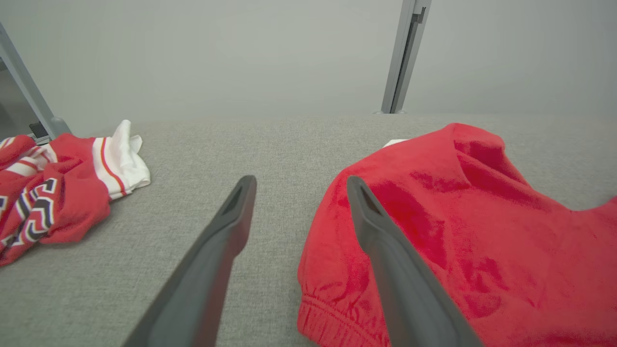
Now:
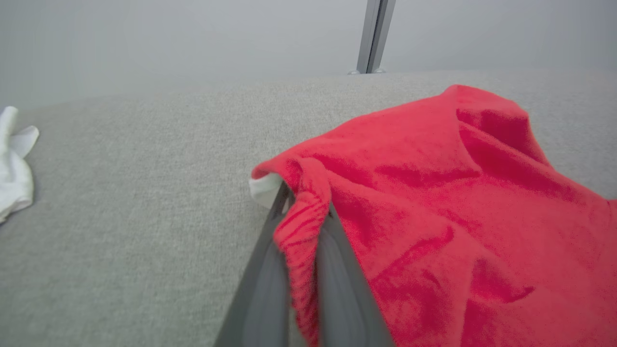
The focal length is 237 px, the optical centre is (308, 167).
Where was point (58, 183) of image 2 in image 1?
[165, 173]
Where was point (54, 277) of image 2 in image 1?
[172, 226]
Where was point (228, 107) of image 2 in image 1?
[281, 132]
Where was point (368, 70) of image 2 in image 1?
[391, 111]
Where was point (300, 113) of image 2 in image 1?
[335, 139]
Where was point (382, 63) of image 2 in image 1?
[403, 106]
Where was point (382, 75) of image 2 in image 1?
[401, 115]
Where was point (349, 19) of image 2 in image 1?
[375, 69]
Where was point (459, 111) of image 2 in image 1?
[455, 141]
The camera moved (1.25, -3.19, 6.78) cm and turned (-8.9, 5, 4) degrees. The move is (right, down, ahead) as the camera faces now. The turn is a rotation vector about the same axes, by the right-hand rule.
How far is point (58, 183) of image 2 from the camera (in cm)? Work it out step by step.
Same point in image 1: (165, 173)
Lens distortion: too large to triangulate
Depth by eye ≈ 16.7 cm
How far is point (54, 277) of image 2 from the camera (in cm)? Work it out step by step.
Same point in image 1: (172, 226)
Lens distortion: too large to triangulate
Depth by eye ≈ 12.0 cm
